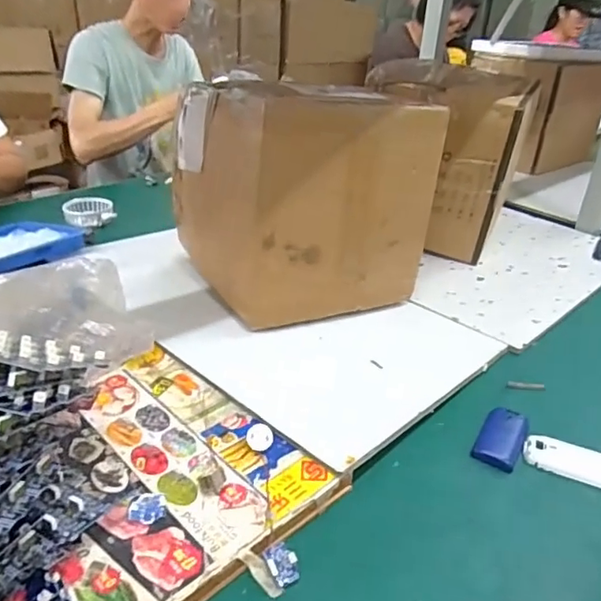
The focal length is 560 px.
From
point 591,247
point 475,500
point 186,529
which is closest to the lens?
point 186,529

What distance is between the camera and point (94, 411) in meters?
0.580

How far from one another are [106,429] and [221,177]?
335 millimetres

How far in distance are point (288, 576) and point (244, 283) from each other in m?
0.375

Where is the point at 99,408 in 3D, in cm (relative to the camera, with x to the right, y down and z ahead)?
(-21.0, 11.4, 58.4)

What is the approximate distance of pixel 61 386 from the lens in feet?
1.372

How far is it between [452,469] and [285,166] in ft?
1.225

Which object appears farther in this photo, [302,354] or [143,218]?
[143,218]

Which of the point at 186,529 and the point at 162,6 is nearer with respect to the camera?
the point at 186,529

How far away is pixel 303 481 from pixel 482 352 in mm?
344

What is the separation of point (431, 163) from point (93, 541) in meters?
0.588

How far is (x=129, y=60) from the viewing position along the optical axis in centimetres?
143.7

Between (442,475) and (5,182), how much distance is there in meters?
1.132

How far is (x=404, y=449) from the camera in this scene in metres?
0.582

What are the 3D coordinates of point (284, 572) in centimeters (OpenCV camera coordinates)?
(-1.3, 21.7, 44.4)

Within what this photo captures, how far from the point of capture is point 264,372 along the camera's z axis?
2.178ft

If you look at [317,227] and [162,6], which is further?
[162,6]

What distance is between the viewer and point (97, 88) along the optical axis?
1.367 metres

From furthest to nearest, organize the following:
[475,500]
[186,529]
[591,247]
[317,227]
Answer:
[591,247]
[317,227]
[475,500]
[186,529]

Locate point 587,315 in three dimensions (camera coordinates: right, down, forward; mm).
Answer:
(435, 23, 842)

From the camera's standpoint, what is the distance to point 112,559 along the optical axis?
0.434 metres

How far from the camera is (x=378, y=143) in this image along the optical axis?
686mm

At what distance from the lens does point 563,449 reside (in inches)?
23.08
